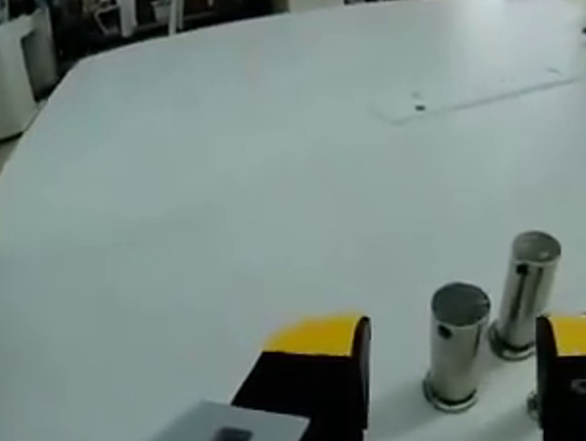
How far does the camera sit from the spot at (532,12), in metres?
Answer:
From where the picture was taken, the spot at (532,12) is about 0.719 m away.
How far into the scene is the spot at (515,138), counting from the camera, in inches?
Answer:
Relative to the camera, the spot at (515,138) sits at a depth of 12.2 in.
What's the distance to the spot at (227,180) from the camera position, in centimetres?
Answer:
The spot at (227,180) lies at roughly 32.4 cm from the camera.
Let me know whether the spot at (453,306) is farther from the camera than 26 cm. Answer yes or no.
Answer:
No
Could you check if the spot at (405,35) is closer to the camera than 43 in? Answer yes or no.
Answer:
Yes
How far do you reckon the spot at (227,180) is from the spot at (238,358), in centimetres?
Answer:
The spot at (227,180) and the spot at (238,358) are 16.1 cm apart.
